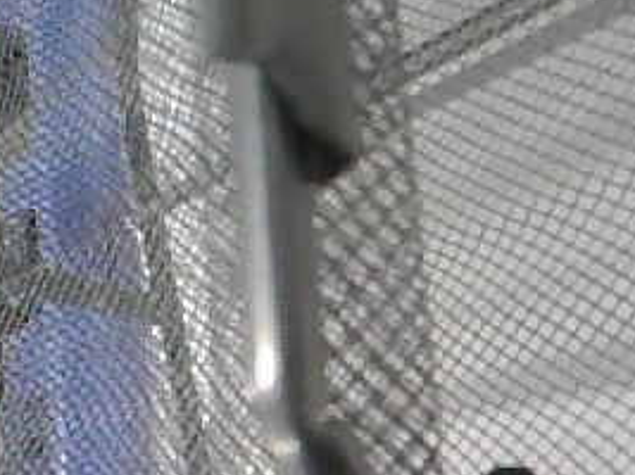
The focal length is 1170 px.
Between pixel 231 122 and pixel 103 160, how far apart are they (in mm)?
181

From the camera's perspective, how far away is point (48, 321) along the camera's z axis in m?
0.26

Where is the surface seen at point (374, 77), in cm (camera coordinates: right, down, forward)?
(0.4, -1.2, 8.6)

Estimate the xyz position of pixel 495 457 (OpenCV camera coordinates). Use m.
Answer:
(0.040, 0.050, 0.262)

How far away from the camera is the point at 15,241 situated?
0.861 ft

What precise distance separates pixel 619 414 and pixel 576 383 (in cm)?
1.1

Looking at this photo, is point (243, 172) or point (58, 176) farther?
point (58, 176)

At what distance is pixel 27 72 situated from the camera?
0.26 m

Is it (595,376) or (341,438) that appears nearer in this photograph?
(341,438)

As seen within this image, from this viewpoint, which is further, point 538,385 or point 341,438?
point 538,385

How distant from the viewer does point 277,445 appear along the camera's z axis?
71mm

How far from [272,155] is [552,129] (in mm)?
170

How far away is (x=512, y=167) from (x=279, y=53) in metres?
0.17

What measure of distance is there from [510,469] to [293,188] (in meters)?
0.06

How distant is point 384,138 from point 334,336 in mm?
17

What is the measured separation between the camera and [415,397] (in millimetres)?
89

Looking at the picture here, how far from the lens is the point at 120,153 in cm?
24.9

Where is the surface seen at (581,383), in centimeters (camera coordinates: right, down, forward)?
(5.4, 3.0, 23.7)

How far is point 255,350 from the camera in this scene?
0.219 ft

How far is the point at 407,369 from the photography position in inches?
3.55

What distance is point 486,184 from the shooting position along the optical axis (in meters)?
0.26
